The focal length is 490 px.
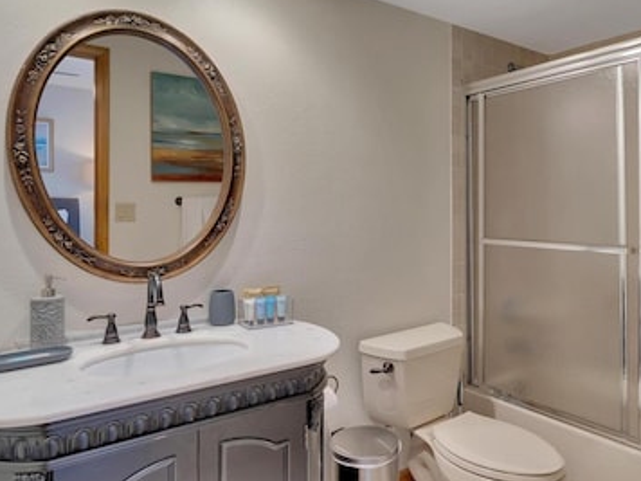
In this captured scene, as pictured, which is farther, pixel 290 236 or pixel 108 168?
pixel 290 236

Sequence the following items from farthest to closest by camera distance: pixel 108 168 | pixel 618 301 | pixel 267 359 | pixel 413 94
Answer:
pixel 413 94
pixel 618 301
pixel 108 168
pixel 267 359

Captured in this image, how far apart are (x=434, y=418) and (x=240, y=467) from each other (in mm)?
1095

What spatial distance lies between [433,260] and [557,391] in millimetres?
803

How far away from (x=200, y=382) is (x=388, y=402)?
106cm

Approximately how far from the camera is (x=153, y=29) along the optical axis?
5.27 feet

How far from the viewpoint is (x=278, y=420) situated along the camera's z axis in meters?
1.34

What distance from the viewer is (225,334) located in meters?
1.61

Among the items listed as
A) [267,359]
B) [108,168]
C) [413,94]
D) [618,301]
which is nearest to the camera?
[267,359]

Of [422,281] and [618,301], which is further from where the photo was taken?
[422,281]

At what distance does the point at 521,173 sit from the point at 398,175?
59 cm

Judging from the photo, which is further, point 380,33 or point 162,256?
point 380,33

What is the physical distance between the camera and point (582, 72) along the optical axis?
6.38 feet

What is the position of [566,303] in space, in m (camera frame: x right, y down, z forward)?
(1.09, 0.28, 2.08)

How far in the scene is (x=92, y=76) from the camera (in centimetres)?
154

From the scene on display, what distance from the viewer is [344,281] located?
6.76 ft

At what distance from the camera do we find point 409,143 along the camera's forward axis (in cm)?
225

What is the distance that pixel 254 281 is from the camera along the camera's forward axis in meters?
1.83

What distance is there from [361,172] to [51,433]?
143 centimetres

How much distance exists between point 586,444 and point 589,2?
1.91m

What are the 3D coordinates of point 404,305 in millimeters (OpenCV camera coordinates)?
(399, 297, 2253)

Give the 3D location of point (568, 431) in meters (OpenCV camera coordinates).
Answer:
(1.06, 0.81, 2.02)

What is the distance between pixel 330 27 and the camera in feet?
6.49
